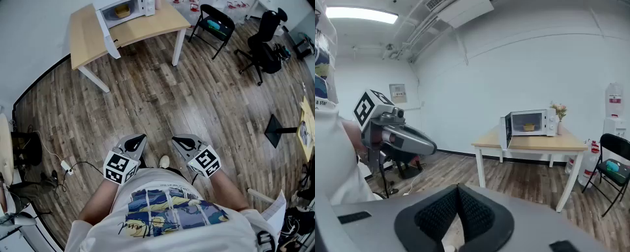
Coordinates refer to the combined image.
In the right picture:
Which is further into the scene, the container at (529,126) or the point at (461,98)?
The point at (461,98) is the more distant one.

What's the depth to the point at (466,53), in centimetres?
Roughly 185.9 cm from the viewpoint.

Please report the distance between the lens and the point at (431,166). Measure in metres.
Approximately 1.977 m.

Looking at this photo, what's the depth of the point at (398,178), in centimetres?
That's 152.4 cm.

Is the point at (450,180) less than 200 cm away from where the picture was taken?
yes

